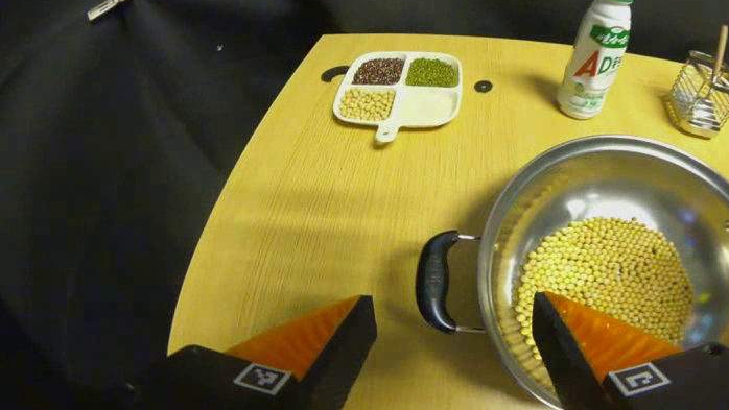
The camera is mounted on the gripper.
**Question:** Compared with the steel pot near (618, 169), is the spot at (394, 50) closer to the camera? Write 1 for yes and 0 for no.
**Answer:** 0

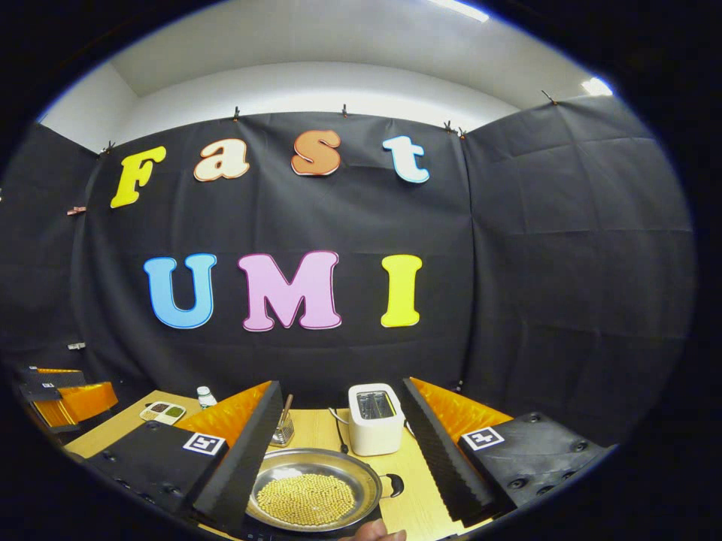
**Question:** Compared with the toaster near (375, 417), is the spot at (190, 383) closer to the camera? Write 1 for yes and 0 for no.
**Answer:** 0

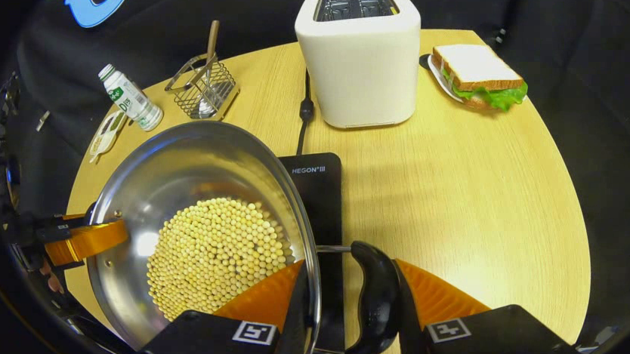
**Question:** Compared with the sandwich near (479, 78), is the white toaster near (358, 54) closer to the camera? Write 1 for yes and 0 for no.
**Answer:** 1

